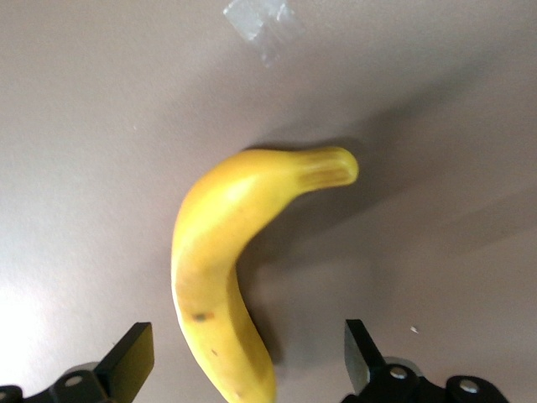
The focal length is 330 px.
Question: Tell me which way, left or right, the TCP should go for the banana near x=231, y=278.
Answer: left

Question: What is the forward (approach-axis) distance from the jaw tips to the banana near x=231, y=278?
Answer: 0.3in

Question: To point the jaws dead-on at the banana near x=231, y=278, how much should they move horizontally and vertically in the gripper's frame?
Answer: 0.4in to the left, then 0.9in up

